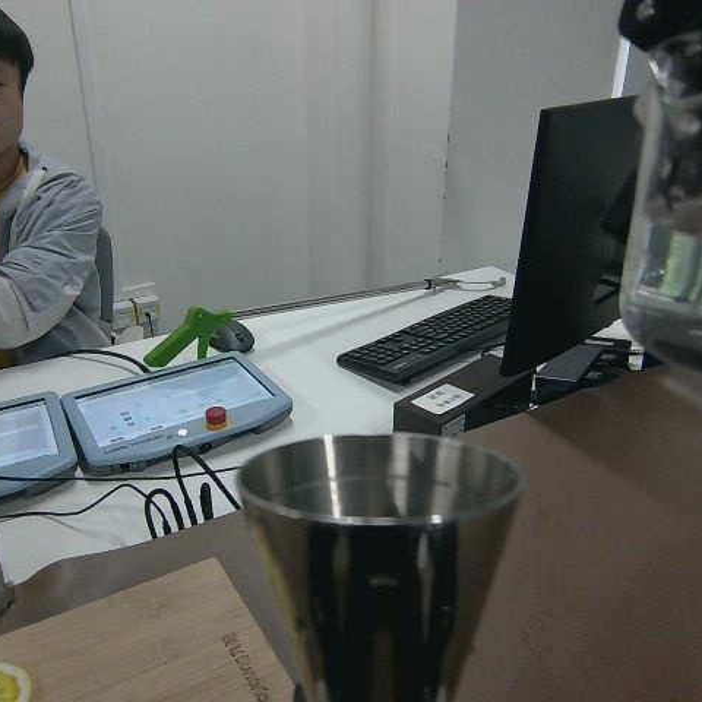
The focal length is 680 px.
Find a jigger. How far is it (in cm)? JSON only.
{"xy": [379, 533], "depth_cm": 9.7}
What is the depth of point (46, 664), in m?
0.478
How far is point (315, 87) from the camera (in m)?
2.617
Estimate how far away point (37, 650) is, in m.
0.490
